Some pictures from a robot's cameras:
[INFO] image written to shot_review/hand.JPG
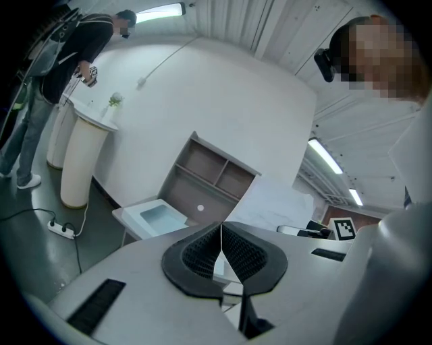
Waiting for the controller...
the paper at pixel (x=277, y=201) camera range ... 11 in
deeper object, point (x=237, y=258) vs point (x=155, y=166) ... point (x=155, y=166)
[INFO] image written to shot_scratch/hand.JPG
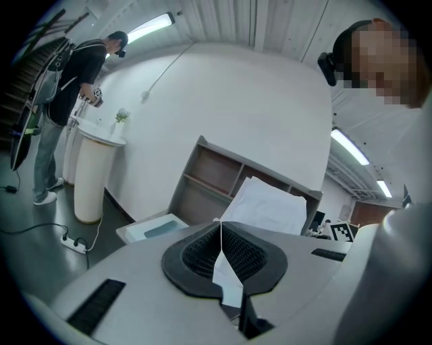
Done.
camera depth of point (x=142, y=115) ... 34 in
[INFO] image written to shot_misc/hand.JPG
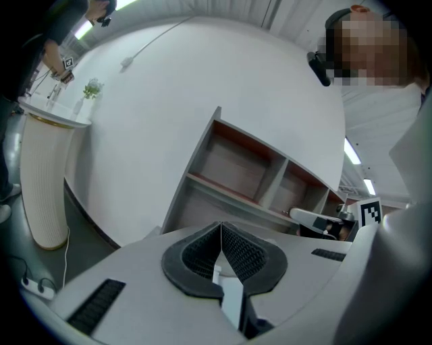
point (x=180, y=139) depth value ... 18 in
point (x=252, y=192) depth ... 18 in
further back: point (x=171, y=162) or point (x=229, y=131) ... point (x=171, y=162)
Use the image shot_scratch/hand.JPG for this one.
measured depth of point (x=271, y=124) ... 27 in
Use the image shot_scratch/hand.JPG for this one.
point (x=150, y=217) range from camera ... 22 in
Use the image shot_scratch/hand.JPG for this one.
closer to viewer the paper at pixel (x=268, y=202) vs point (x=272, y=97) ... the paper at pixel (x=268, y=202)
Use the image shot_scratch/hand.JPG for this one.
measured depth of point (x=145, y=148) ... 32 in
